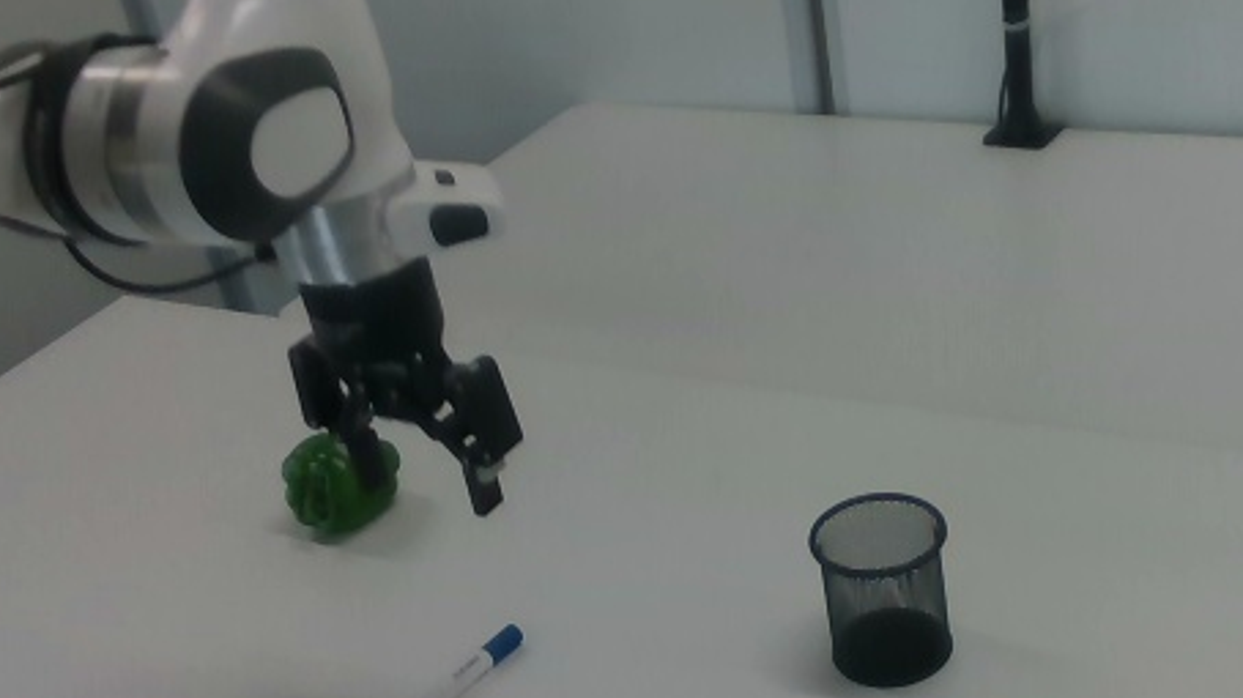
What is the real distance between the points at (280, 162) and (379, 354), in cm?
16.3
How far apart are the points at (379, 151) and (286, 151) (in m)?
0.093
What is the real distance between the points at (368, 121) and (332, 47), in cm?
4.6
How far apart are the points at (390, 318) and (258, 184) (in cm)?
15.2
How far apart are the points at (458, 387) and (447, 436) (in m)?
0.043
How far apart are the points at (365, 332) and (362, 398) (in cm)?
6.5
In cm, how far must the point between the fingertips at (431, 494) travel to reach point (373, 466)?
4.5
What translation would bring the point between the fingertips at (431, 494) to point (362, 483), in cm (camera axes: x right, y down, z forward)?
-4.6, -0.7, 1.0
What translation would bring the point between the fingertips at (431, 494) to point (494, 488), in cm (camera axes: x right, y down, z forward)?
4.6, -0.4, -3.6
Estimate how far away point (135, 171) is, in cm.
79.8
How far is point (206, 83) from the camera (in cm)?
79.2
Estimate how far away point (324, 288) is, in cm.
94.9
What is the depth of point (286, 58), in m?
0.829
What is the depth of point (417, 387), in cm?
98.1
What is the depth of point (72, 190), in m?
0.820
